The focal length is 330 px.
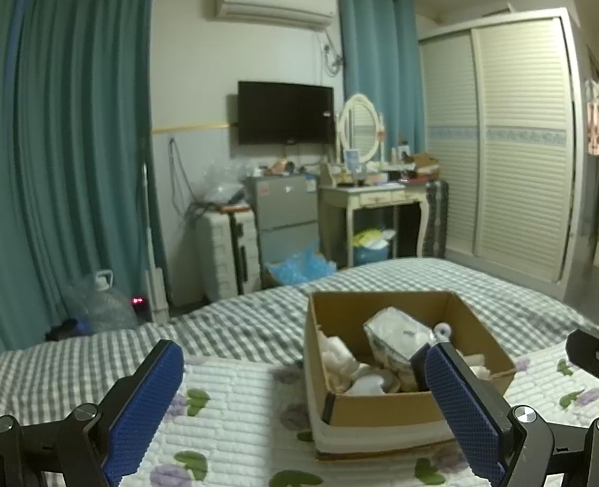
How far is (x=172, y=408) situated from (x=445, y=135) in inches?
110.62

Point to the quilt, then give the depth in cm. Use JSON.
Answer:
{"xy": [241, 482], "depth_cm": 25.7}

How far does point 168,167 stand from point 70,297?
3.389ft

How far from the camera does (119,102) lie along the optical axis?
1665 mm

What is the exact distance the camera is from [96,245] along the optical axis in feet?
5.912

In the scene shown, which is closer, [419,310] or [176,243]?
[419,310]

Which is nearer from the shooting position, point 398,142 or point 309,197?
point 309,197

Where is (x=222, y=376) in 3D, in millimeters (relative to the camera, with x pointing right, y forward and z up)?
(-103, 398, -175)

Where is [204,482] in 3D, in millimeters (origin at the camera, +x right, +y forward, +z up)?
(-96, 252, -238)

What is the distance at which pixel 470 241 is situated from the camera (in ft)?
8.000

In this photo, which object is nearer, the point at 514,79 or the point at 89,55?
the point at 89,55

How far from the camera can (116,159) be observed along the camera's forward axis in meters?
1.758

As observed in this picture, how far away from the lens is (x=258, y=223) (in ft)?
5.964

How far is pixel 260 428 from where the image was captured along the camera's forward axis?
326 millimetres

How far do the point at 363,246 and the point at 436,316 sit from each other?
5.702 feet

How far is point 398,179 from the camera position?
2.335m

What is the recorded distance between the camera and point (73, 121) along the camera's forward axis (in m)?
1.535

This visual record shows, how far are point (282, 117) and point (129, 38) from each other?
1.193m
